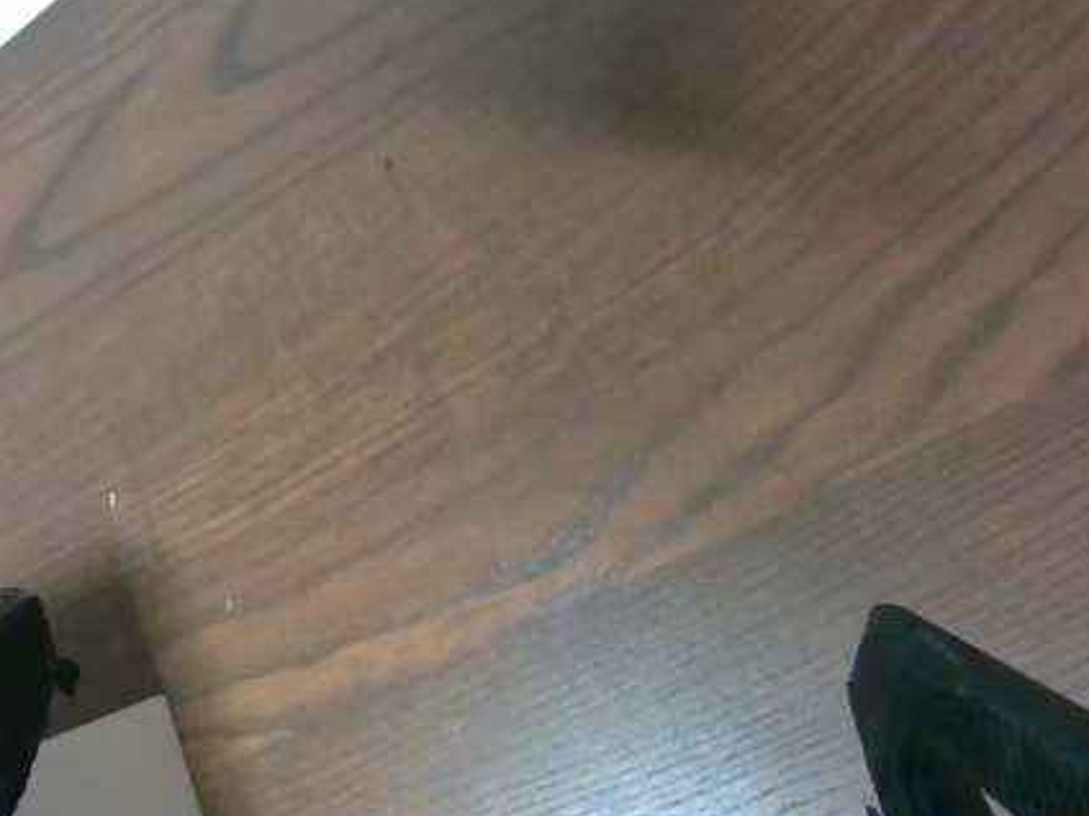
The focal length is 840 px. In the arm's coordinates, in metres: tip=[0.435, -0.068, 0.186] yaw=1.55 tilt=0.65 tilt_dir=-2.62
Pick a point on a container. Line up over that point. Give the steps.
Container: at (116, 773)
Spot straight below the gripper: (660, 536)
Gap right in the picture ~ -0.188 m
Gap up in the picture ~ -0.090 m
Picture right, in the arm's axes = (cos(yaw), sin(yaw)) = (cos(1.55), sin(1.55)) = (0.021, 1.000)
Picture up, in the arm's axes = (-sin(yaw), cos(yaw)) = (-1.000, 0.021)
Move = gap right * picture right + gap up * picture up = -0.188 * (0.021, 1.000) + (-0.090) * (-1.000, 0.021) = (0.086, -0.190) m
New position = tip + move = (0.435, -0.068) + (0.086, -0.190) = (0.521, -0.258) m
Distance to move = sqrt(0.086**2 + (-0.190)**2) = 0.209 m
Lined up before moving (within 0.02 m)? 0.209 >= 0.02, so no
